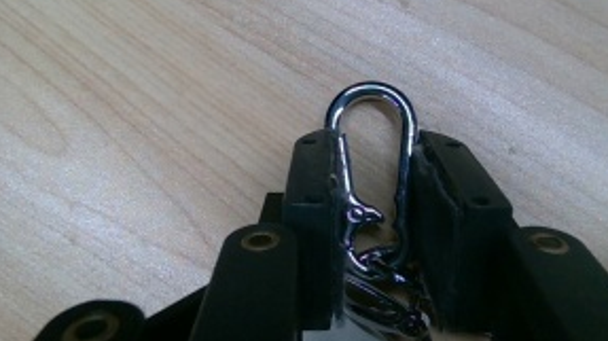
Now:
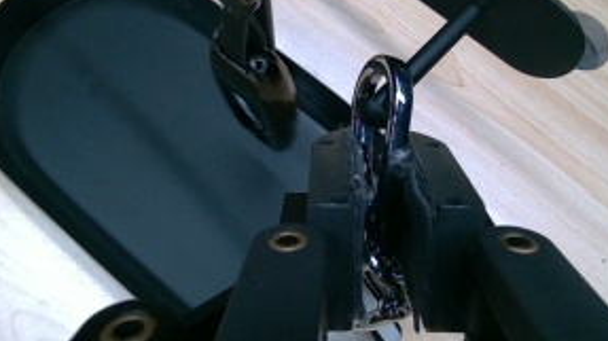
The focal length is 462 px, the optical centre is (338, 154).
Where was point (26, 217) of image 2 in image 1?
out of view
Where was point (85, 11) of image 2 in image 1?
out of view
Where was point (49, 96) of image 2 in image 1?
out of view
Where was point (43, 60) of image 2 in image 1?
out of view
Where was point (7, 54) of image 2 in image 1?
out of view
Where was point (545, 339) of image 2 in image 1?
on the gripper
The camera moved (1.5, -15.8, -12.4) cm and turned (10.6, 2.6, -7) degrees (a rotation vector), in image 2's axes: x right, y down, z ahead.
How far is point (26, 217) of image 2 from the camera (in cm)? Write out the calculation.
In image 1: out of view, so can't triangulate
Depth ≈ 26.8 cm
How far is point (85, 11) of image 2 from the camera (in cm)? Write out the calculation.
In image 1: out of view, so can't triangulate
Depth ≈ 30.9 cm
